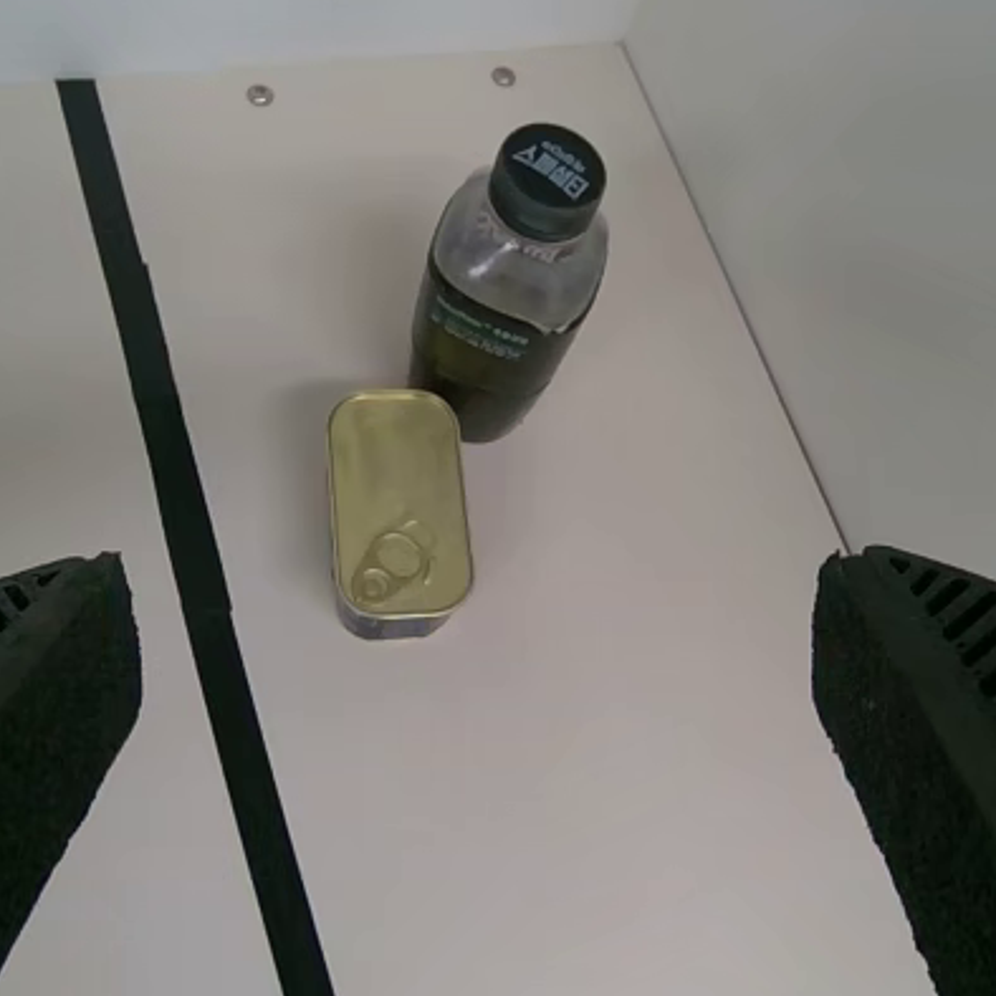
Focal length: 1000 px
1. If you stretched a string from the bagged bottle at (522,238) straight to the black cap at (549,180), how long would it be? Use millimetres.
23 millimetres
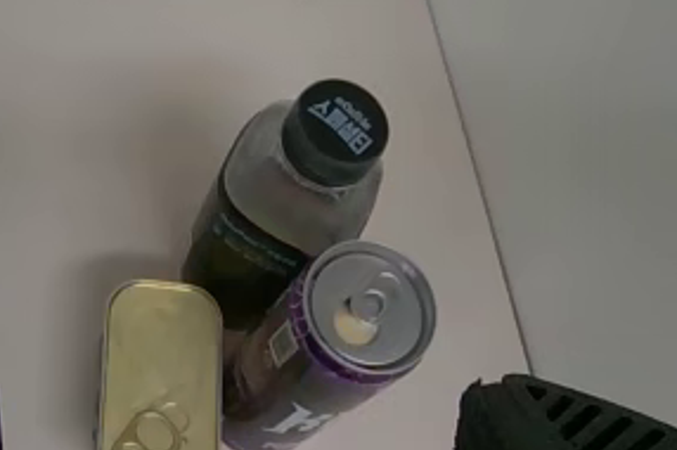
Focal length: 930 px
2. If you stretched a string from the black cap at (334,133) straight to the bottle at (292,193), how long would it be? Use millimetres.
32 millimetres
